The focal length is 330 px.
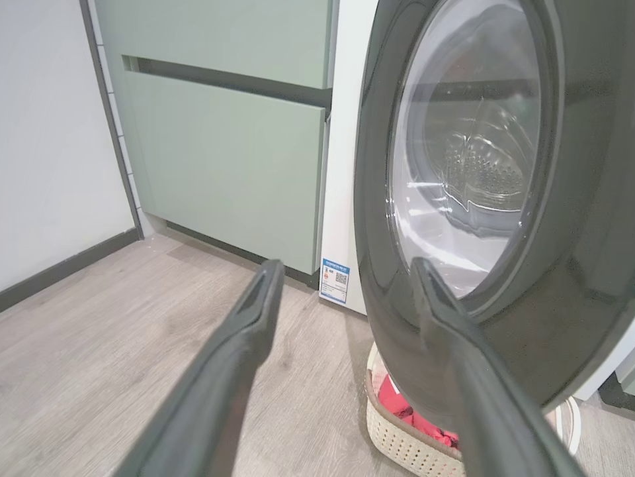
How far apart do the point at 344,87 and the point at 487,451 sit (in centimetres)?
55.5

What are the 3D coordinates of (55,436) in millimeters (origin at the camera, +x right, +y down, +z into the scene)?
(-444, 335, 589)

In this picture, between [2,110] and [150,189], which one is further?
[150,189]

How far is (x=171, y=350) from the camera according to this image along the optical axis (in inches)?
28.85

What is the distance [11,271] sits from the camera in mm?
810

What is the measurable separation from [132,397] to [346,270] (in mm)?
474

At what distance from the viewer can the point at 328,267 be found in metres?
0.758

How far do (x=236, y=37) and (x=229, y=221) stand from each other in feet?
1.376

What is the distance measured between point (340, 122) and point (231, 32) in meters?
0.255

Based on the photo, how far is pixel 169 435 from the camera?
6.1cm

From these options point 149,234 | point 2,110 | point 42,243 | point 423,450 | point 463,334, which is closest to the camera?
point 463,334

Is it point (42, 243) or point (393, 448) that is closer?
point (393, 448)

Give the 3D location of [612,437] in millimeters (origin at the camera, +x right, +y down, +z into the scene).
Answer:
(564, 387, 554)

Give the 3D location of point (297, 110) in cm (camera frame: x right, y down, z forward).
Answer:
(-3.5, -23.4, 59.6)

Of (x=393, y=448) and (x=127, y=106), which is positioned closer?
(x=393, y=448)

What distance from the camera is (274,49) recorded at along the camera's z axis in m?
0.559

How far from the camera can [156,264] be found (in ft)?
3.202

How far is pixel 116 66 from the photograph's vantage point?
78.1 centimetres

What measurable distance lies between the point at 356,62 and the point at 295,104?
13.9cm

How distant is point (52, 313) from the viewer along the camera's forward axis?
814 mm

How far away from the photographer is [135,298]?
0.860 m

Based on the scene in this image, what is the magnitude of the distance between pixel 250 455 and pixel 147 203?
744 mm

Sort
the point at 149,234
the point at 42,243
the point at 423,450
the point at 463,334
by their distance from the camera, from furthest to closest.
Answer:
the point at 149,234 → the point at 42,243 → the point at 423,450 → the point at 463,334
